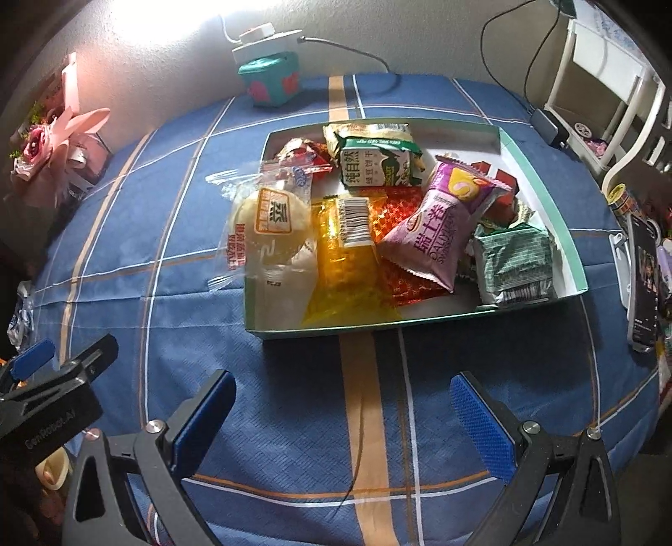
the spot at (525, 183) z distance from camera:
22.2 centimeters.
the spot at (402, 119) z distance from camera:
24.3 centimeters.
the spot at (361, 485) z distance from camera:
14.7 centimeters.
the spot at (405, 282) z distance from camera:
18.5 centimeters.
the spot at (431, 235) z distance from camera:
15.7 centimeters.
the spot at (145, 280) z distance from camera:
22.9 centimeters.
